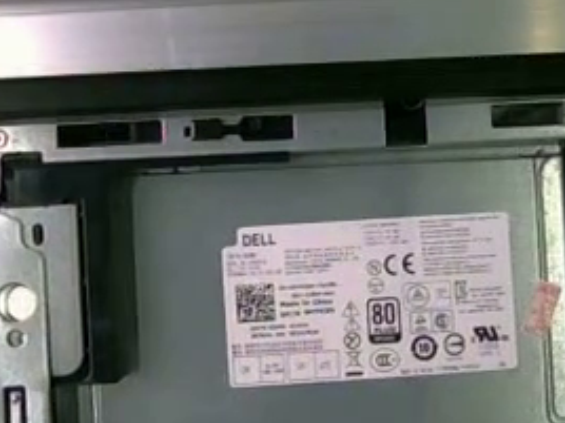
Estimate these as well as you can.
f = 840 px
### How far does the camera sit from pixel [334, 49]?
Roughly 38.6 cm.

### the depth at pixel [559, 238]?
Roughly 22.6 cm.

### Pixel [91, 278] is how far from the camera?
Roughly 20.9 cm.

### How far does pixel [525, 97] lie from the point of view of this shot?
Roughly 21.7 cm.

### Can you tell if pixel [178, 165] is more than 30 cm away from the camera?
No.

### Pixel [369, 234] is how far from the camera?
Roughly 22.4 cm.

